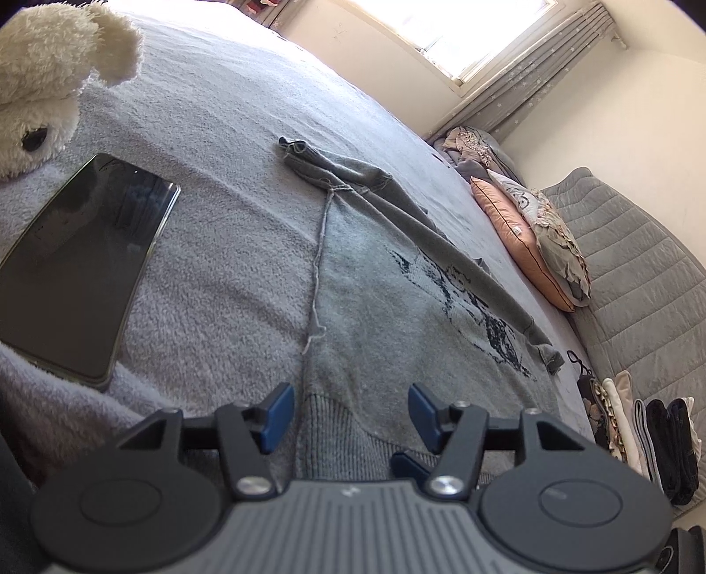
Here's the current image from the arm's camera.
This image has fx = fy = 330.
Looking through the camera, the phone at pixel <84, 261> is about 128 mm away.
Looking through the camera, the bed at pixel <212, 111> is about 308 mm away.
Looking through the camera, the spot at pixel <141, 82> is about 251 mm away.
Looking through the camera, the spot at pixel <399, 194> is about 462 mm away.
